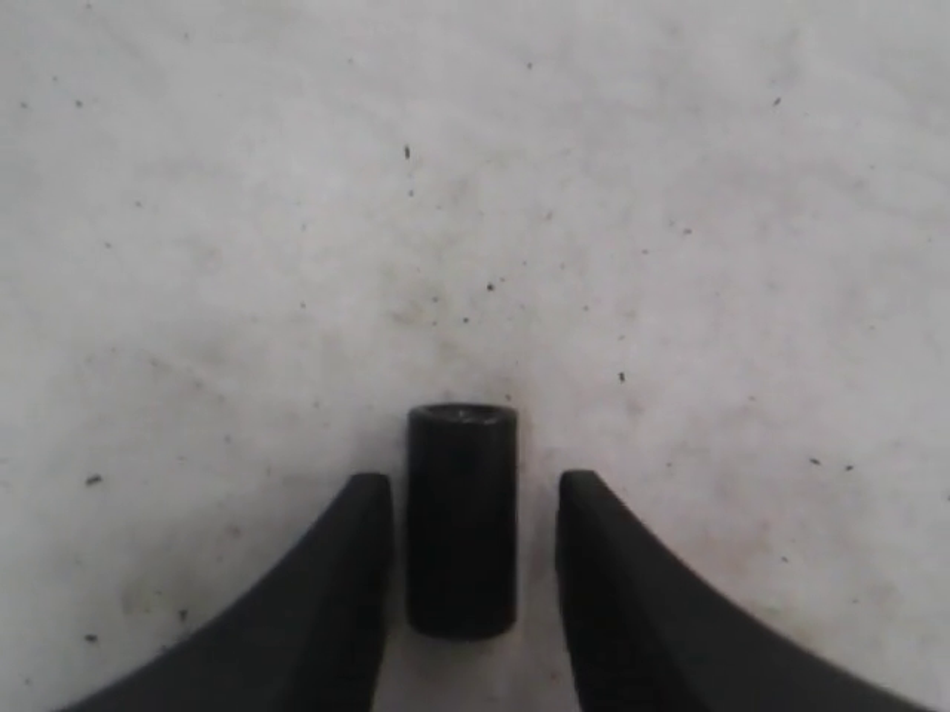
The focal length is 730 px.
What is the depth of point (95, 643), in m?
0.114
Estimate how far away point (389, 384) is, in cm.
12.4
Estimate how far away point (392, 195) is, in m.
0.125
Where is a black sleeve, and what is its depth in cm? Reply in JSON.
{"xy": [462, 519], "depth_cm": 11.1}
